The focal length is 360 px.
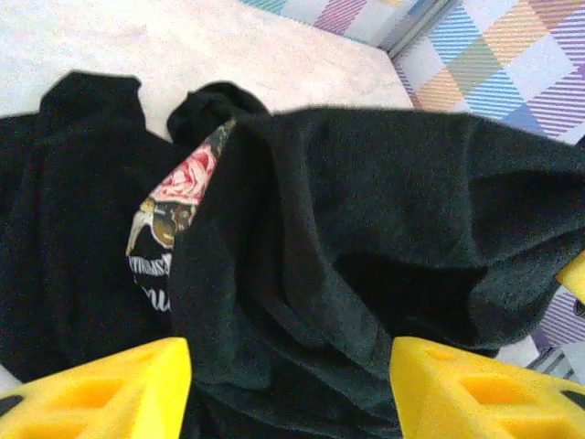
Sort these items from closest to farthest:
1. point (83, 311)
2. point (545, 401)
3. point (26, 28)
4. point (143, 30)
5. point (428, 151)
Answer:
point (545, 401) < point (428, 151) < point (83, 311) < point (26, 28) < point (143, 30)

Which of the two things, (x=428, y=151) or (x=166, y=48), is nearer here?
(x=428, y=151)

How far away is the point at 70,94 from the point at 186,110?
0.384ft

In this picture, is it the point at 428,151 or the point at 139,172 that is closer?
the point at 428,151

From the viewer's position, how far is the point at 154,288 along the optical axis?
284 millimetres

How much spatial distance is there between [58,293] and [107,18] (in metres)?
0.347

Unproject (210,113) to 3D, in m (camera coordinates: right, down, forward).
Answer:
(-0.084, -0.118, 0.395)

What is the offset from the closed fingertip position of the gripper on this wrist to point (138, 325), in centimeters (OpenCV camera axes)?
(-11.8, 4.7, 18.9)

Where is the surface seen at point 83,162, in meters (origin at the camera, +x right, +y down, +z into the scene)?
(-0.171, -0.049, 0.299)

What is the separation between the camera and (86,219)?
11.50 inches

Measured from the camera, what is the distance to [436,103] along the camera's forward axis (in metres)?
0.822

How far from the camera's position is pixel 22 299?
255mm

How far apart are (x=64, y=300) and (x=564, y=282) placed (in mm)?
298

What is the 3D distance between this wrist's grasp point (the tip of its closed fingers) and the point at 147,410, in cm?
3.7

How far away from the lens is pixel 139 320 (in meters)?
0.283

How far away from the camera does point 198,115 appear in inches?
15.46

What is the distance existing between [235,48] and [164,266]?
1.304ft

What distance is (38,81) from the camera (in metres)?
0.350

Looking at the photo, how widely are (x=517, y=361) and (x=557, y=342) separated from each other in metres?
0.164

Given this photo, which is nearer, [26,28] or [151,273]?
[151,273]

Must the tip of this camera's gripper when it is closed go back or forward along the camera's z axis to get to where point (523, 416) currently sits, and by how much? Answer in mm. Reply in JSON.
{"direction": "back", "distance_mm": 36}

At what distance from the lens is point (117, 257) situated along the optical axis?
0.296 meters

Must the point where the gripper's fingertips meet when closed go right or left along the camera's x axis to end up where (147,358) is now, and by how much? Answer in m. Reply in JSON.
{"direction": "left", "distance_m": 0.031}

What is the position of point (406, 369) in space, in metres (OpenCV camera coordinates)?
(0.027, 0.034, 0.082)

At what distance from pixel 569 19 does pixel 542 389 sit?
80.9 centimetres

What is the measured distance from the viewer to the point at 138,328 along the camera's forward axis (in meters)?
0.280

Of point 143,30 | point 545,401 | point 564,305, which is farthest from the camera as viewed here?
point 564,305
